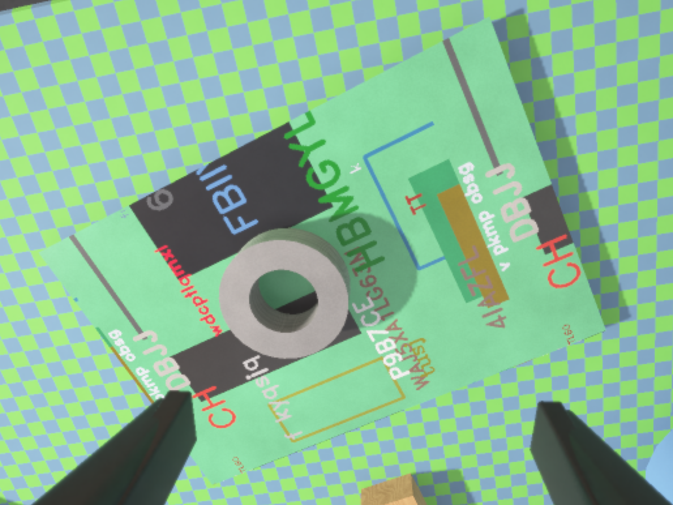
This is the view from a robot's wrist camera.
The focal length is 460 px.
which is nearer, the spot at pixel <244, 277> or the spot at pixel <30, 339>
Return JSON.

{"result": "spot at pixel <244, 277>"}

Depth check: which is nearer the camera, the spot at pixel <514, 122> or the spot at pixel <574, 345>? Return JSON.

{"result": "spot at pixel <514, 122>"}

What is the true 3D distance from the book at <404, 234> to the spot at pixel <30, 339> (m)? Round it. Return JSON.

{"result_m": 0.21}

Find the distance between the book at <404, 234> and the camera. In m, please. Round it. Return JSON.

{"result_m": 0.22}

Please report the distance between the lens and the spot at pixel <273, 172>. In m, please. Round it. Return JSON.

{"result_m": 0.22}

